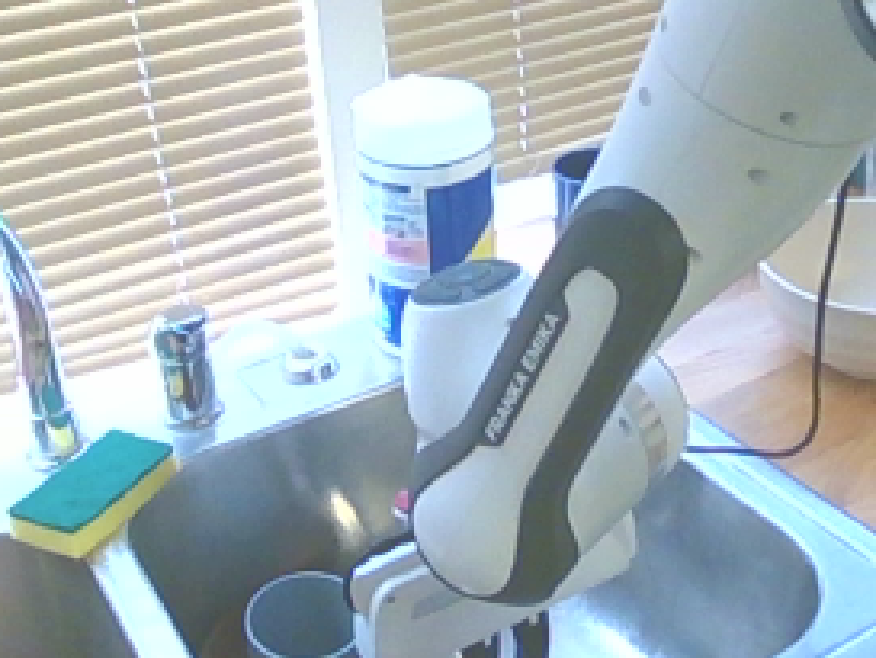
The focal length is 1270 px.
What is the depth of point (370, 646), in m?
0.784
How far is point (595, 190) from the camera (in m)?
0.574
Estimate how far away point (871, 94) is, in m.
0.529
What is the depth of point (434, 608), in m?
0.801
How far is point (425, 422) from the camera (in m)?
0.758
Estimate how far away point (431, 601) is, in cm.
79.8
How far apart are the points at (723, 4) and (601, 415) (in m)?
0.197
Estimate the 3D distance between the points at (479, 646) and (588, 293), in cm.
37.1
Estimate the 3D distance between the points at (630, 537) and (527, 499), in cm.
27.1
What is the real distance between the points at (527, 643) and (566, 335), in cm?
36.5
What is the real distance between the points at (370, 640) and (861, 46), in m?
0.487
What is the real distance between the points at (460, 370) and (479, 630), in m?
0.202
